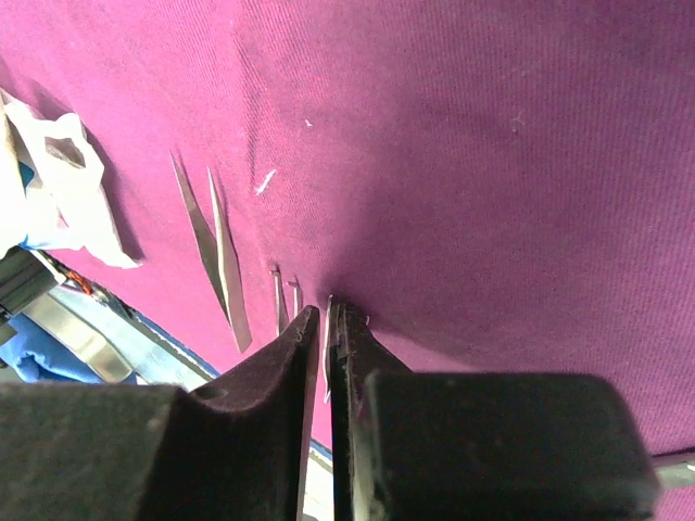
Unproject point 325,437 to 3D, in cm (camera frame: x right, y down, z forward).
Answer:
(-1.5, 11.5, 28.2)

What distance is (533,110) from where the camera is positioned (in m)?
0.068

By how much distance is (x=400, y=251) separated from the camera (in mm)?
111

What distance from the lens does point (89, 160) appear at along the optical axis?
172mm

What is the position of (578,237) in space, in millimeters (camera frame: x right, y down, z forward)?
(43, -5, 79)

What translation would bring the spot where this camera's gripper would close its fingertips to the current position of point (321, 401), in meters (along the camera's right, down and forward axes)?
(-0.006, 0.056, 0.079)

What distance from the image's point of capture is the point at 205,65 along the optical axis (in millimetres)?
103

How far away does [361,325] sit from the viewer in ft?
0.389

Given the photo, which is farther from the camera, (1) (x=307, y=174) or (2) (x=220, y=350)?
(2) (x=220, y=350)

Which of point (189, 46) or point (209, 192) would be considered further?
point (209, 192)

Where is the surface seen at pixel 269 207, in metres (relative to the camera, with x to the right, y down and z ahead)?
(-0.024, -0.017, 0.130)

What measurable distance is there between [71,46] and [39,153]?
0.241ft

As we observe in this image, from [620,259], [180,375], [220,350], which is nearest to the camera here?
[620,259]

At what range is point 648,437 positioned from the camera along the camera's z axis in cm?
10.6

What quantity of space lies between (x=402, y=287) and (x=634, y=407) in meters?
0.064

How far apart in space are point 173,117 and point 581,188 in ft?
0.366

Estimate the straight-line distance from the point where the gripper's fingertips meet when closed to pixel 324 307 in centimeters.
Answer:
0.8

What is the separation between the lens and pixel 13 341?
63.0 cm

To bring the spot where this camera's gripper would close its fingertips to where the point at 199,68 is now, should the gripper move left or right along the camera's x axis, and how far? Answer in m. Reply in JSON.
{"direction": "left", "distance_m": 0.029}

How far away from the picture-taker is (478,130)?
0.248 ft

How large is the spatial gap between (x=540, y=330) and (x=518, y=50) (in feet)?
0.213

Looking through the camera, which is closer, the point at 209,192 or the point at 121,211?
the point at 209,192

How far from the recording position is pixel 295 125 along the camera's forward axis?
0.100 metres

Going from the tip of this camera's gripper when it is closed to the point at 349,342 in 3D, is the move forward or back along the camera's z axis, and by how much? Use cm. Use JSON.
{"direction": "back", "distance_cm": 4.6}

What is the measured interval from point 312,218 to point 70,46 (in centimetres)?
9.4

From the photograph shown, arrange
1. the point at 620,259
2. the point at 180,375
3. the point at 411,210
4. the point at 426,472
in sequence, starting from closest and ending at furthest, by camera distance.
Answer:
the point at 426,472 → the point at 620,259 → the point at 411,210 → the point at 180,375

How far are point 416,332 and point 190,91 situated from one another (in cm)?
9.5
